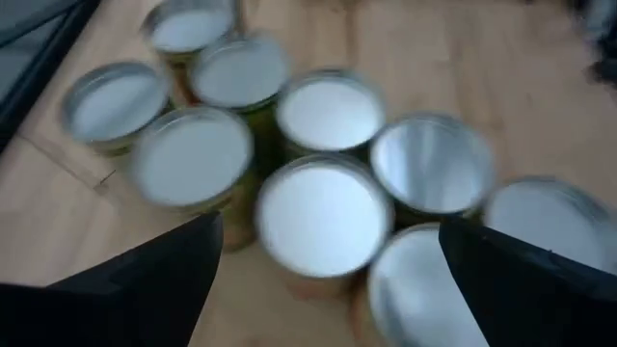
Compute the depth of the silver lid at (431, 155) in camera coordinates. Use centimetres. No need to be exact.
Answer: 18 cm
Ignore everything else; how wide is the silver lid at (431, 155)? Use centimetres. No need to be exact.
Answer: 7 cm
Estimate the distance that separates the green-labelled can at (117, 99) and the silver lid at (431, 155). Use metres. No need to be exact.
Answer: 0.20 m
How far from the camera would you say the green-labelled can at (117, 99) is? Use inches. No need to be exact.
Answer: 8 in
